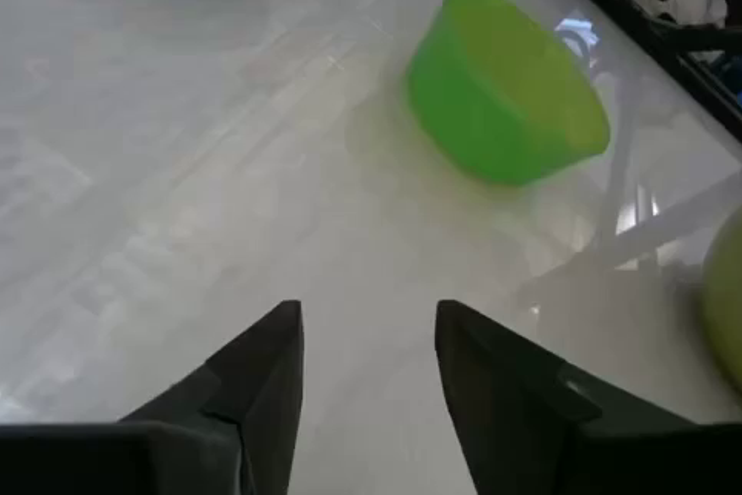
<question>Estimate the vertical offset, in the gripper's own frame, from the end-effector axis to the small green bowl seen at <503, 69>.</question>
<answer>0.05 meters up.</answer>
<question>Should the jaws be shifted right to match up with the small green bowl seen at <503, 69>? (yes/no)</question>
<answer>yes</answer>
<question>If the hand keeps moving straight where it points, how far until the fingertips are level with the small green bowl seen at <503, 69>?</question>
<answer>0.25 meters forward.</answer>
